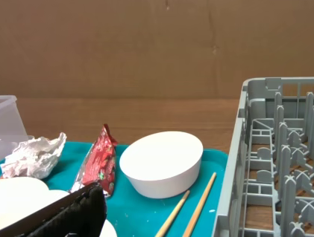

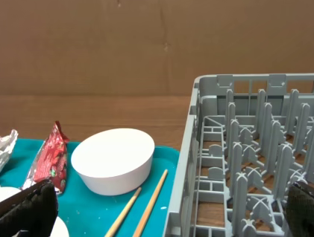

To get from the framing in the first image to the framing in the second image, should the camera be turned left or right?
Right.

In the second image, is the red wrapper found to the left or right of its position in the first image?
Left.

